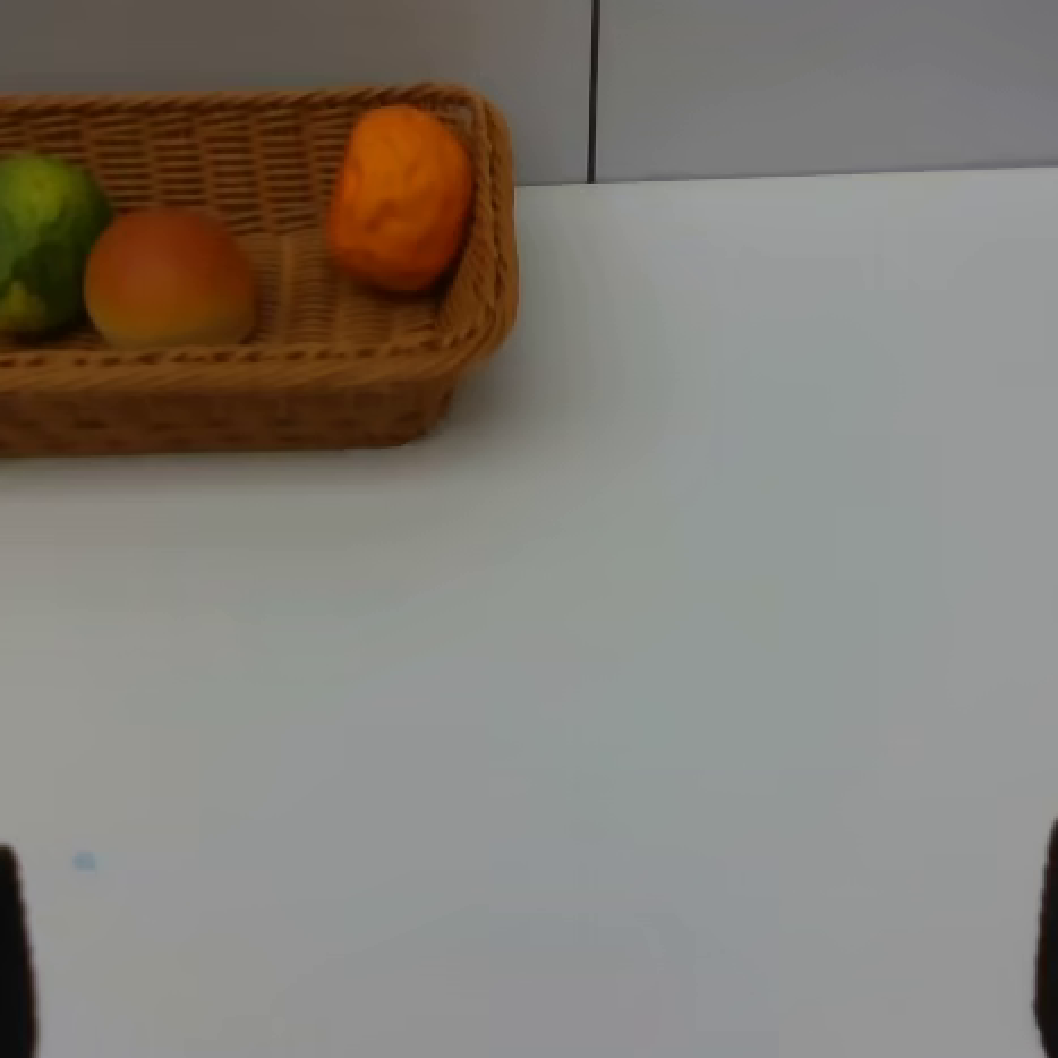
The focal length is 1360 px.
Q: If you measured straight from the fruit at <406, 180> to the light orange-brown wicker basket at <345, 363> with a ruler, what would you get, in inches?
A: Just about 4.1 in.
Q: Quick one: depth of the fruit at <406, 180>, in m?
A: 0.545 m.
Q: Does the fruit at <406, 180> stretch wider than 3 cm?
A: Yep.
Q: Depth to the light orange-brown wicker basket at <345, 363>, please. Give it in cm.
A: I'd say 48.2 cm.
